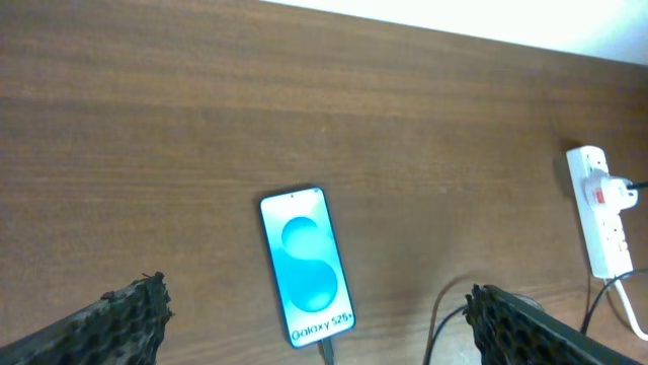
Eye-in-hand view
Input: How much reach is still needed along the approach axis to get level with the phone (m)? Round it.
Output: 0.22
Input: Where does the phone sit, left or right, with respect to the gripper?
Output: left
